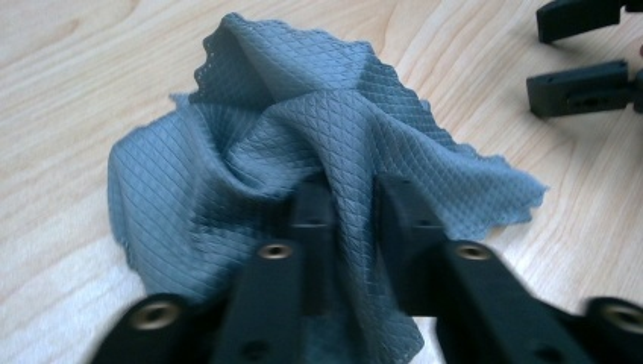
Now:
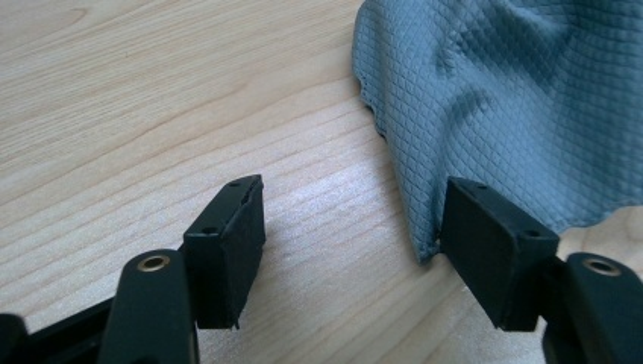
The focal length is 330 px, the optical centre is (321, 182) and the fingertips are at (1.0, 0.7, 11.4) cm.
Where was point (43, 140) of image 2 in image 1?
out of view
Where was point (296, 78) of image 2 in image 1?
[53, 241]
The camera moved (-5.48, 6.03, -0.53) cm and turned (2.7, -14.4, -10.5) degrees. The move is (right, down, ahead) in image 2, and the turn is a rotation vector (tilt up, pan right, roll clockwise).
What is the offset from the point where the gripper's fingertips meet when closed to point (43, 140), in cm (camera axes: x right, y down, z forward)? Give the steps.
Same point in image 1: out of view, so can't triangulate
Depth by eye: about 12.8 cm
Right of the camera = (x - centre x) * depth / focal length = (43 - 321) * 12.8 / 330 = -10.8 cm
Down from the camera = (y - centre y) * depth / focal length = (140 - 182) * 12.8 / 330 = -1.6 cm
From the fingertips = (right, down, depth) - fingertips = (-10.8, -1.6, 12.8) - (1.0, 0.7, 11.4) = (-11.8, -2.3, 1.4) cm
Between the fingers? no
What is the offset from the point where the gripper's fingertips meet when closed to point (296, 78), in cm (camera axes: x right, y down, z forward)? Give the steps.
Same point in image 1: (53, 241)
Lens distortion: small
With the camera's turn undone = (53, 241) rotated by (-2.7, 14.4, 10.5) degrees = (162, 211)
Parallax in x = 162 - 296 = -134 px
Pixels from centre = 162 - 321 = -159 px
Depth = (focal length * move right - pixels from centre * move ahead) / parallax = (330 * (-5.48) - (-159) * (-0.53)) / (-134) = (-1808.4 - 84.27) / (-134) = -1892.67 / (-134) = 14.1 cm
Right of the camera = (x - centre x) * depth / focal length = (296 - 321) * 14.1 / 330 = -1.1 cm
Down from the camera = (y - centre y) * depth / focal length = (78 - 182) * 14.1 / 330 = -4.4 cm
From the fingertips = (right, down, depth) - fingertips = (-1.1, -4.4, 14.1) - (1.0, 0.7, 11.4) = (-2.1, -5.1, 2.7) cm
Between the fingers? no
